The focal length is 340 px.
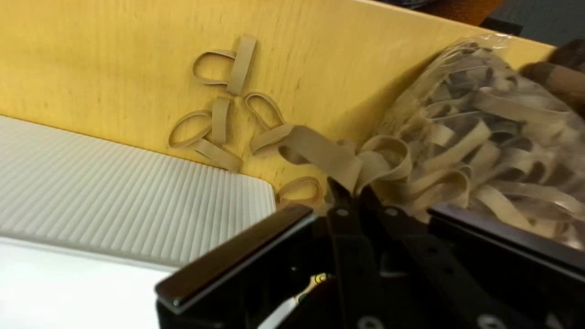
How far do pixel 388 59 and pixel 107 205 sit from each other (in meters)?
0.27

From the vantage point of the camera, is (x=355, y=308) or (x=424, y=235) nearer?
(x=355, y=308)

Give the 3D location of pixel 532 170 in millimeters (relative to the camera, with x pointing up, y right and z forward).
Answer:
(-4, 150, 209)

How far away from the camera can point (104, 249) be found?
0.694ft

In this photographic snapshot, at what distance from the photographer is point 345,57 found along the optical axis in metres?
0.31

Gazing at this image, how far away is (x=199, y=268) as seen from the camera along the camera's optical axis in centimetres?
9.4

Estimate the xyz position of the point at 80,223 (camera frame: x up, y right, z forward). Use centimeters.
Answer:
(-3.9, -14.2, 22.6)

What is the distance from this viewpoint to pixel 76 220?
8.93 inches

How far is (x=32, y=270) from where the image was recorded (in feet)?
0.69

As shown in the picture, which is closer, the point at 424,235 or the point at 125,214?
the point at 424,235

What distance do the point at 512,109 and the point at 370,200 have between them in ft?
0.52

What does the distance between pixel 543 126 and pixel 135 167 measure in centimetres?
32.3

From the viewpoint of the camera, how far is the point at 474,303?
2.92 inches

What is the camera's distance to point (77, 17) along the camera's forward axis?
10.97 inches

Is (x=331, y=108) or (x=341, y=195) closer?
(x=341, y=195)

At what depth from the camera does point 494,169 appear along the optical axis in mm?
215

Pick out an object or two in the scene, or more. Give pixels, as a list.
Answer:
- filled clear bag (507,151)
- loose bands (220,120)

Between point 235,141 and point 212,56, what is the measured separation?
0.279ft
